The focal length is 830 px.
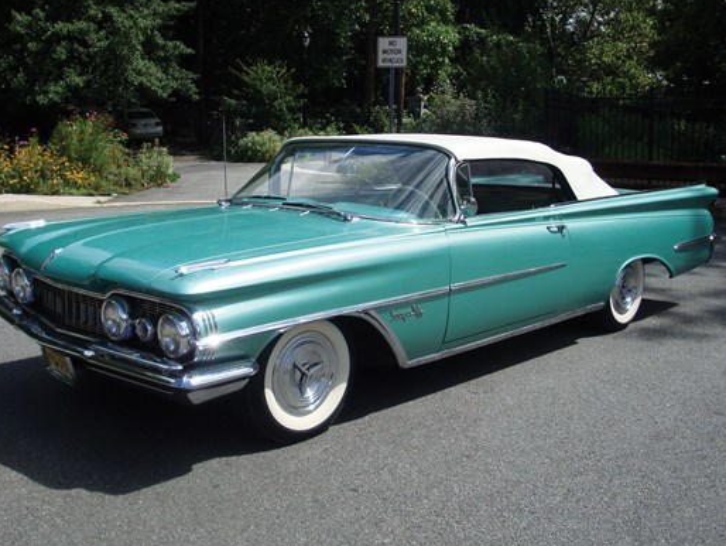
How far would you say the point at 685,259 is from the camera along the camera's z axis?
6633 mm

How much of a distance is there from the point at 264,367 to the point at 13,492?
1176 mm

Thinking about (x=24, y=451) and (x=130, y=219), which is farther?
(x=130, y=219)

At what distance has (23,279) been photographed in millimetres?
4285

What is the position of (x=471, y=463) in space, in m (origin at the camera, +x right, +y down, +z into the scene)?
(0.50, 0.88, 3.88)

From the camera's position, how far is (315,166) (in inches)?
203

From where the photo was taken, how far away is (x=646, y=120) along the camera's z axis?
16565mm

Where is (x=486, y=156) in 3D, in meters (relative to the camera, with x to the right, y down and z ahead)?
(0.76, -0.72, 5.12)

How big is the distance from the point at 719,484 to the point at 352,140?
2.81 metres

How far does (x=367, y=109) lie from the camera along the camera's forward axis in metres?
33.0

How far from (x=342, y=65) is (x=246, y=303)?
30782mm

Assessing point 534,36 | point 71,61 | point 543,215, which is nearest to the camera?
point 543,215

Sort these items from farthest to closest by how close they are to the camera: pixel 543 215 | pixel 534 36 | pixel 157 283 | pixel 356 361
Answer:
pixel 534 36 > pixel 543 215 > pixel 356 361 > pixel 157 283

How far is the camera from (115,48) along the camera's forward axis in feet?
83.4

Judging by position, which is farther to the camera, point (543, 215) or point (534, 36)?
point (534, 36)

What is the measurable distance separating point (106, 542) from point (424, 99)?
2976 centimetres

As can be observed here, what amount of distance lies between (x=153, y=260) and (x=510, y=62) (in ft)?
73.3

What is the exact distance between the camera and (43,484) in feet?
11.6

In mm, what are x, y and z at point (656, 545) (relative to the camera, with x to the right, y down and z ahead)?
(1105, 1026, 3181)

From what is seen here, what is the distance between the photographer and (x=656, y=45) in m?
23.4

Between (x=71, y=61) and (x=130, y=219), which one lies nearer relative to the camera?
(x=130, y=219)

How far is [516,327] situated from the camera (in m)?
5.07

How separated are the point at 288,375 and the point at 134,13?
24919 mm
